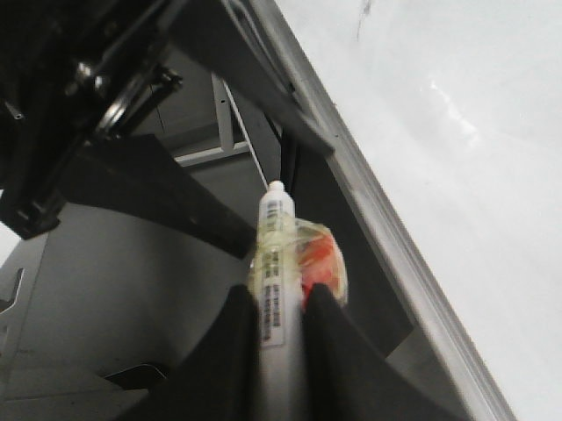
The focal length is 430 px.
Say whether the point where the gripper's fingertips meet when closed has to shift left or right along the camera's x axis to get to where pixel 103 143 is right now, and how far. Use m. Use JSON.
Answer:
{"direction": "left", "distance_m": 0.062}

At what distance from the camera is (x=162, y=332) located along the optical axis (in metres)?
1.114

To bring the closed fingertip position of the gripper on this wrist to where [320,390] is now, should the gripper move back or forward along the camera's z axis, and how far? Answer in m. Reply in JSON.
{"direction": "back", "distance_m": 0.035}

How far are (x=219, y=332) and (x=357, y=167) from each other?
20.8 centimetres

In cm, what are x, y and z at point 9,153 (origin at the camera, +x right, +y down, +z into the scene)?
(-10.3, -1.8, 16.2)

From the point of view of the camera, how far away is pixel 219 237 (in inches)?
5.95

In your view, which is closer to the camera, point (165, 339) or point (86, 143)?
point (86, 143)

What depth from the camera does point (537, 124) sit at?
0.212 meters

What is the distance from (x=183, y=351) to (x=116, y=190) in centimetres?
102.7

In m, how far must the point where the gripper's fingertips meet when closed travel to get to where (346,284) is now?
0.023

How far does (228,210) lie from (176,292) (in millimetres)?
1084

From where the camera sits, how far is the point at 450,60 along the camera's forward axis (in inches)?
9.82

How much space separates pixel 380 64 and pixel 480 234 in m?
0.129

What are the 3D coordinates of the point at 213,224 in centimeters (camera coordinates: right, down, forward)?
(-2.5, 0.8, 15.1)

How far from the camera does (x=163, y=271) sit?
120.8 centimetres

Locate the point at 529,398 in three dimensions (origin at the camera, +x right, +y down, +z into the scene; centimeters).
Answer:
(11.0, 8.9, 19.4)

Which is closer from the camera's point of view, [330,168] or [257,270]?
[257,270]

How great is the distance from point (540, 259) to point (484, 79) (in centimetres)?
9.9

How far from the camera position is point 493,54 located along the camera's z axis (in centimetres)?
23.3

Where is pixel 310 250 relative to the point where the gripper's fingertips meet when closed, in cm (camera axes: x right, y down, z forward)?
(0.7, -1.7, 1.1)

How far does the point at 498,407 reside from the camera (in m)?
0.198

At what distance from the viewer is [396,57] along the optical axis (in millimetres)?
276

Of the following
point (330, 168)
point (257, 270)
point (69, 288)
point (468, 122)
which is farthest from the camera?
point (69, 288)

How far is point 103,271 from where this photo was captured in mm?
1219

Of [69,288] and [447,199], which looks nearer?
[447,199]

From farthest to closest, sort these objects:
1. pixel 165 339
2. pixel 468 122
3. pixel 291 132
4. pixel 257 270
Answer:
pixel 165 339 > pixel 468 122 > pixel 291 132 > pixel 257 270

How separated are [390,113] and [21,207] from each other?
206 mm
